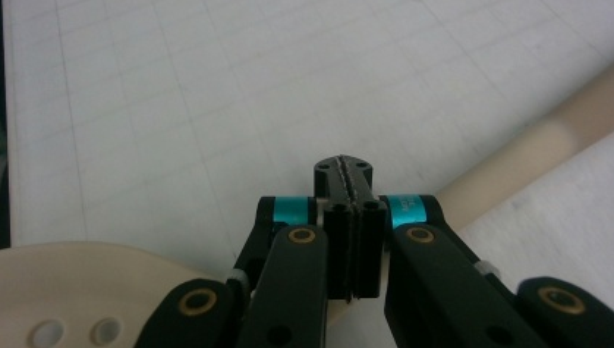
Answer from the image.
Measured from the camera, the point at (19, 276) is 92 millimetres away.
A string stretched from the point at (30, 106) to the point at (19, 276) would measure 87 millimetres.
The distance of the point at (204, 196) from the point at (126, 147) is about 41 millimetres.
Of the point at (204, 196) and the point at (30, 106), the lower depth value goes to the point at (204, 196).
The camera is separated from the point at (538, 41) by 135 millimetres.
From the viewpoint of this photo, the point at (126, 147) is 129 millimetres away.
